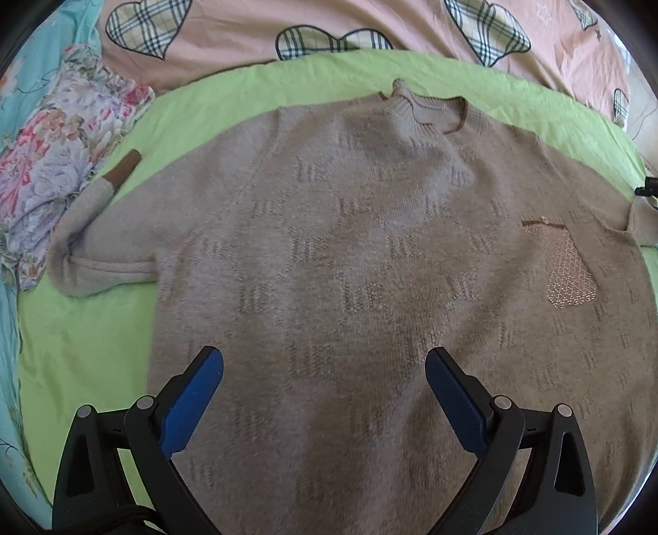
<question>Tell me how far into the scene the point at (332, 66) sits, measured from the camera. Report lengths in mm. Roughly is fine. Number only.</question>
<answer>288</answer>
<question>Report the depth value at the point at (460, 203). Report lengths in mm. Roughly is fine. Number only.</question>
<answer>178</answer>
<question>Tell me the distance between the point at (122, 314) and the point at (332, 66). Report lengths in mm. Roughly is fine. Number only.</question>
<answer>413</answer>
<question>Need depth of the point at (247, 157) from the camera. Report lengths in mm. Roughly is fine. Number only.</question>
<answer>208</answer>
<question>Given the point at (326, 460) and the point at (436, 126), return the one farther from the camera.</question>
<answer>point at (436, 126)</answer>
